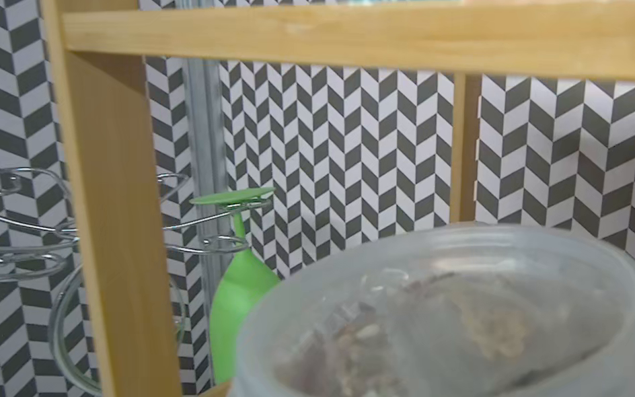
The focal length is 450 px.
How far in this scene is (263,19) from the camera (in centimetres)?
9.5

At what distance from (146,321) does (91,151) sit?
0.06 m

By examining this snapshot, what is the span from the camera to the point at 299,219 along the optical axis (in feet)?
1.93

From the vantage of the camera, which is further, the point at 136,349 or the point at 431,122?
the point at 431,122

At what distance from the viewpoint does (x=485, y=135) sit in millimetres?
416

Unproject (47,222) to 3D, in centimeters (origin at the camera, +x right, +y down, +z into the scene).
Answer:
(-29.3, 2.2, 61.2)

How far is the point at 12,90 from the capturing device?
1.851 feet

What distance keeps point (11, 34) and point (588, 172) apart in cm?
59.5

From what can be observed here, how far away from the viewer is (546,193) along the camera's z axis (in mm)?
390

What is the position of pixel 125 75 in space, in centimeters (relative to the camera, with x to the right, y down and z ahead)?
(-5.6, -3.6, 15.6)

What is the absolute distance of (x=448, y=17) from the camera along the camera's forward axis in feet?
0.22

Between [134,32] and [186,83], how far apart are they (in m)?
0.54

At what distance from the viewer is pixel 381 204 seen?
0.49 meters

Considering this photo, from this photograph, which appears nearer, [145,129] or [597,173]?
[145,129]

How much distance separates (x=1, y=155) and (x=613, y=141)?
614 mm

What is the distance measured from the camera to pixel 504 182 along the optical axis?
41.6 cm

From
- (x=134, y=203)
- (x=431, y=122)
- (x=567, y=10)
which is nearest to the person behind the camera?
(x=567, y=10)

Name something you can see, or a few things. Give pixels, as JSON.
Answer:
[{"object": "top rail", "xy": [533, 33]}]
